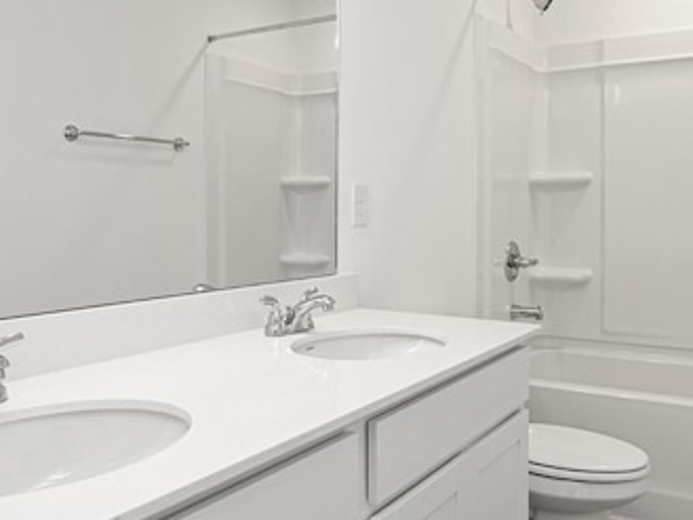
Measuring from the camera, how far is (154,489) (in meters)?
0.74

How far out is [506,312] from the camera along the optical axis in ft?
9.60

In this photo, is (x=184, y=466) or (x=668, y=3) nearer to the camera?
(x=184, y=466)

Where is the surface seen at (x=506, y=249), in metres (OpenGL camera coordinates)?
(0.70, 0.05, -2.96)

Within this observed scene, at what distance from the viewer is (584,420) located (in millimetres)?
2603

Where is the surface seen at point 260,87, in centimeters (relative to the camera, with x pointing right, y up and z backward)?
(-22, 44, -173)

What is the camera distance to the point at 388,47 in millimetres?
2151

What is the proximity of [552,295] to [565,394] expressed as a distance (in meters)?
0.84

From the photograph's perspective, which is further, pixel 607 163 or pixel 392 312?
pixel 607 163

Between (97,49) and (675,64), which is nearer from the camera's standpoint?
(97,49)

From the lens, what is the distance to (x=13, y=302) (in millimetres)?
1203

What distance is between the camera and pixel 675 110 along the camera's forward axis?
9.91 feet

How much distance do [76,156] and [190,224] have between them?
323 millimetres

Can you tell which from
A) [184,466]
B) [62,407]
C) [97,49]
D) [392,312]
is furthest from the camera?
[392,312]

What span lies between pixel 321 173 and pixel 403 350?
54 cm

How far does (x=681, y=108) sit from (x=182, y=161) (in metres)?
2.44

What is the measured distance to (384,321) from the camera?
5.96 feet

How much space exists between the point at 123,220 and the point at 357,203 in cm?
80

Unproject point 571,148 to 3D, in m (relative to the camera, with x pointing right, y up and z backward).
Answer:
(1.11, 0.55, -3.30)

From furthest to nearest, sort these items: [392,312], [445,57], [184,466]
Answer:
[445,57] → [392,312] → [184,466]

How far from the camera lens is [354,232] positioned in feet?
6.64

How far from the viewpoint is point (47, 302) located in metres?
1.25

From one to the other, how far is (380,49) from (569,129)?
1.56 m
